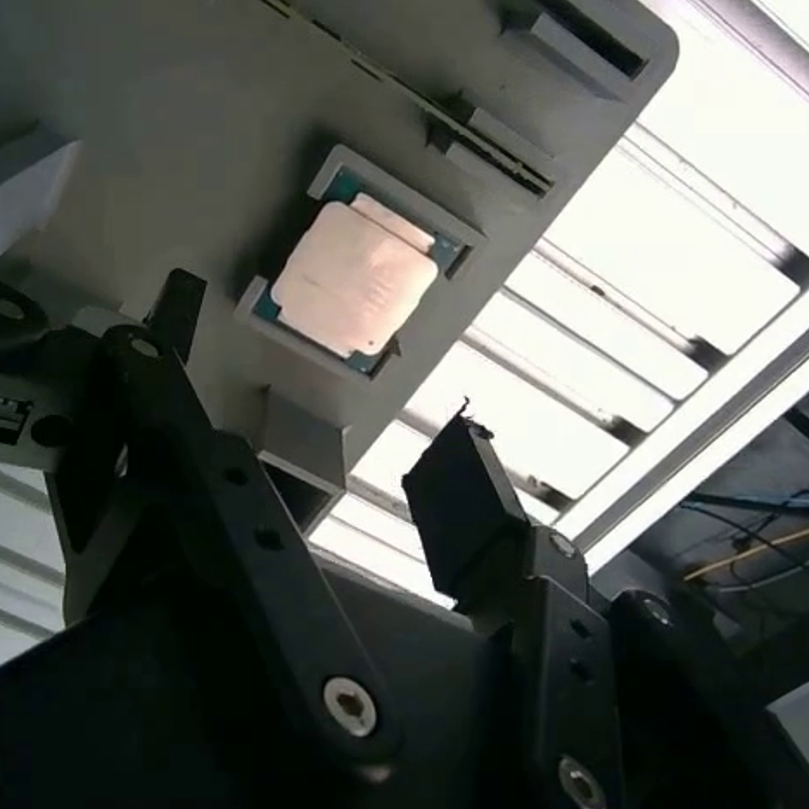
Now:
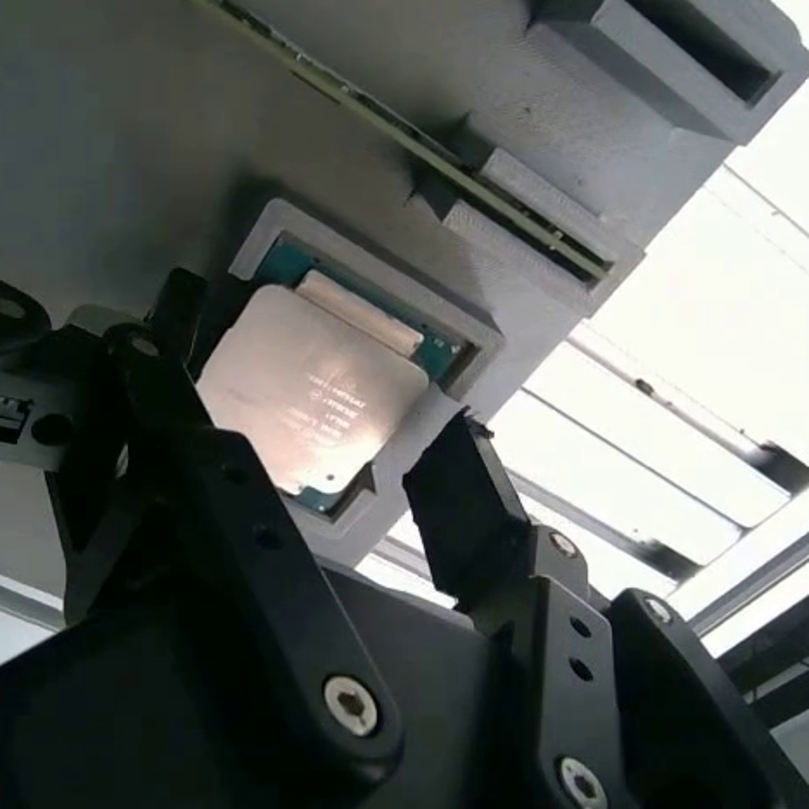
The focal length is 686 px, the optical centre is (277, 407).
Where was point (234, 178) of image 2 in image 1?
[309, 134]
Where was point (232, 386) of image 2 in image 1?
[305, 274]
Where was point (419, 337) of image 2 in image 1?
[432, 240]
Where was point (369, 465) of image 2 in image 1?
[396, 335]
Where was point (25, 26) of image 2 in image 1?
[181, 36]
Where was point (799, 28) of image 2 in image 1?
[680, 32]
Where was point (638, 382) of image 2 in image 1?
[594, 287]
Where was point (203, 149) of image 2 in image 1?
[290, 114]
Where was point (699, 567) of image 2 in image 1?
[646, 434]
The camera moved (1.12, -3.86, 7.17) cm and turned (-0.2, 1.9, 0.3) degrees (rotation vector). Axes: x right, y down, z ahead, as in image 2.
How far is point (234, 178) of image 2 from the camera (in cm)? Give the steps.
Match in image 1: (309, 134)
Lens distortion: small
Corrected for the turn = (309, 134) rotated by (0.2, -1.9, -0.3) degrees = (285, 131)
Disparity in x = 285 - 234 = 51 px
Pixels from centre = 285 - 277 = 8 px
Depth = (focal length * move right - pixels from centre * move ahead) / disparity = (686 * 1.12 - 8 * 7.17) / 51 = (768.32 - 57.36) / 51 = 710.96 / 51 = 13.9 cm
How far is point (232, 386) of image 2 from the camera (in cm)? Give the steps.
Match in image 1: (305, 274)
Lens distortion: small
Corrected for the turn = (305, 274) rotated by (0.2, -1.9, -0.3) degrees = (282, 272)
Disparity in y = 272 - 386 = -114 px
Pixels from centre = 272 - 407 = -135 px
Depth = (focal length * move down - pixels from centre * move ahead) / disparity = (686 * (-3.86) - (-135) * 7.17) / (-114) = (-2647.96 - (-967.95)) / (-114) = -1680.01 / (-114) = 14.7 cm
